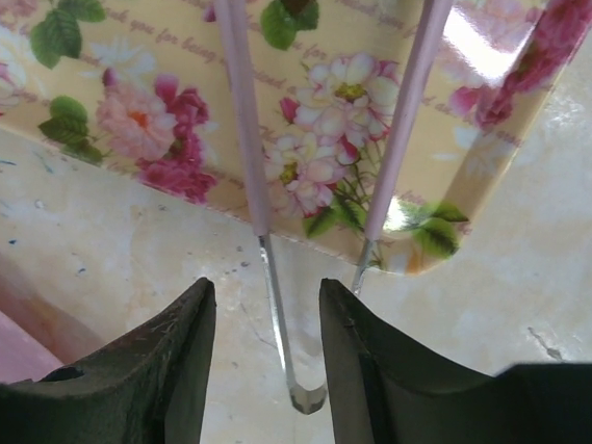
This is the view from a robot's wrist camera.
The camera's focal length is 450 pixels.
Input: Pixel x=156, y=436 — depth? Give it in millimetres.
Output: 73 mm
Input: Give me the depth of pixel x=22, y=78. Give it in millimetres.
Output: 172 mm
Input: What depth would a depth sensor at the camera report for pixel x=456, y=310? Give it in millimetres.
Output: 196 mm
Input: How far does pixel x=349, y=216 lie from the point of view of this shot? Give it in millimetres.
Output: 182 mm
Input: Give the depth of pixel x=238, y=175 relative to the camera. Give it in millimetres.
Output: 180 mm
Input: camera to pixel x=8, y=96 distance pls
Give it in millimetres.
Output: 173 mm
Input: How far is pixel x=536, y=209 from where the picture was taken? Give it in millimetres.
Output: 178 mm
